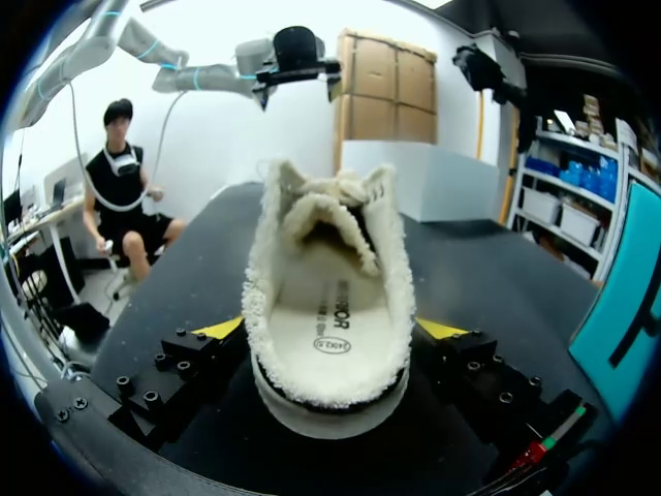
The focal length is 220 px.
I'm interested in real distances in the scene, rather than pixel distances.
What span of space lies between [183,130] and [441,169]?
5.327 ft

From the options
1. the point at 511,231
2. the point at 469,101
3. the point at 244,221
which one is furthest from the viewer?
the point at 469,101

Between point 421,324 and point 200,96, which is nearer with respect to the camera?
point 421,324

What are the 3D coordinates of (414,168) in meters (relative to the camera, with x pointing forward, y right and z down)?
(0.363, 0.151, -0.138)

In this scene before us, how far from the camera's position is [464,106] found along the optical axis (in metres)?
1.48

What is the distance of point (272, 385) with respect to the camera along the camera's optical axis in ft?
0.20

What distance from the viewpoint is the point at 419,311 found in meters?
0.16

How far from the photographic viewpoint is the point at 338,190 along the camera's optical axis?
19.6 cm

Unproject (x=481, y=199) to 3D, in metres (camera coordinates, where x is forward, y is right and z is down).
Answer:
(0.424, 0.356, -0.106)

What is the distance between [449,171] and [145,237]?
4.765 ft

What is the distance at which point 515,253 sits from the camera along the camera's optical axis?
0.895 feet

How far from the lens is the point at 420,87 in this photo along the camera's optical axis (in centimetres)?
127.5

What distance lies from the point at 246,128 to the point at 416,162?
4.363 ft

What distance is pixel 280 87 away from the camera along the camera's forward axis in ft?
3.89

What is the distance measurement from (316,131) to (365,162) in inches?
40.97

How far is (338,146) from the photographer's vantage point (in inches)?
53.47

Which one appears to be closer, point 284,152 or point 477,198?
point 477,198

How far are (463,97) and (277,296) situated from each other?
2.32m

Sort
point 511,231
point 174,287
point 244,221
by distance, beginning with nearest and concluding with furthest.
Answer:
point 174,287, point 244,221, point 511,231

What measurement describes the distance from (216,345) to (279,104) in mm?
1562

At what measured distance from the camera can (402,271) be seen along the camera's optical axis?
0.10m

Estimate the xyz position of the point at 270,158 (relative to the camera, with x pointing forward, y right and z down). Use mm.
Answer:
(1381, -423, -588)

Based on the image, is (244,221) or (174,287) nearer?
(174,287)
